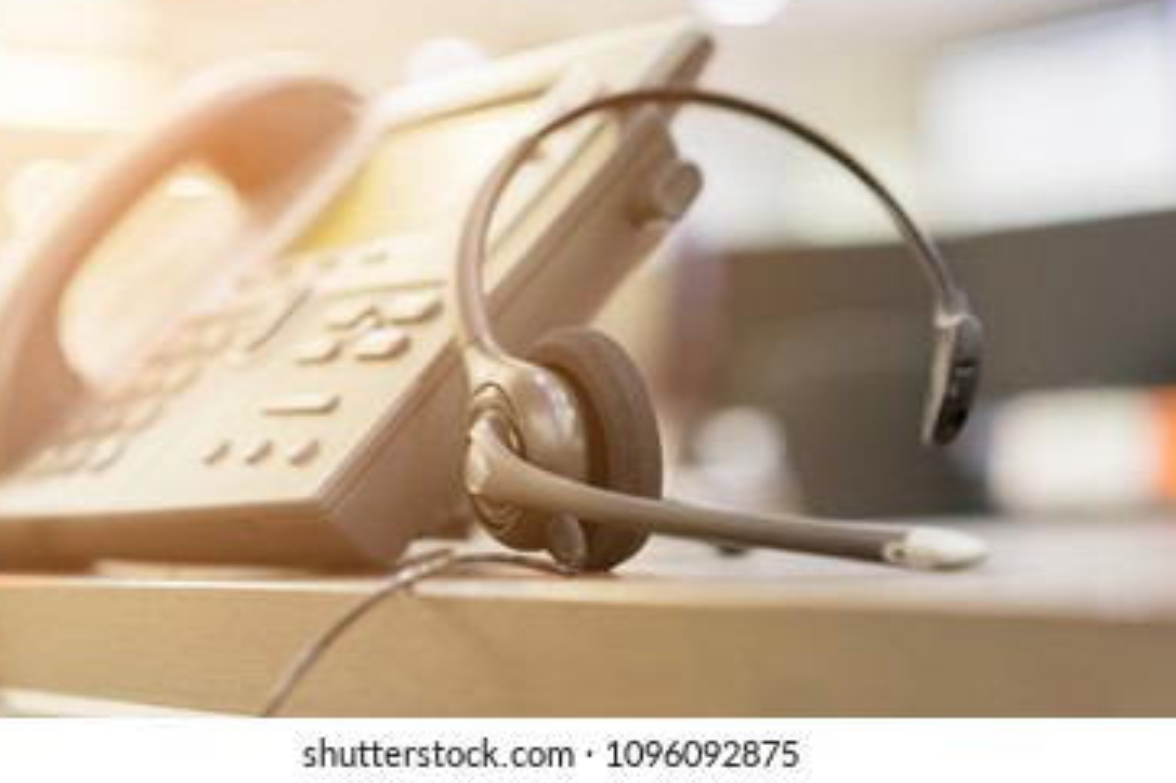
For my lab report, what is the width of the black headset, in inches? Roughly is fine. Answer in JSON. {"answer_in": 5}
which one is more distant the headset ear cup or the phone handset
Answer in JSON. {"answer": "phone handset"}
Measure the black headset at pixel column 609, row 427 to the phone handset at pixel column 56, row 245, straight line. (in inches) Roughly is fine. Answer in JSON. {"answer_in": 13}
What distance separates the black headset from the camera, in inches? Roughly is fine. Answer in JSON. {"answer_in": 29}
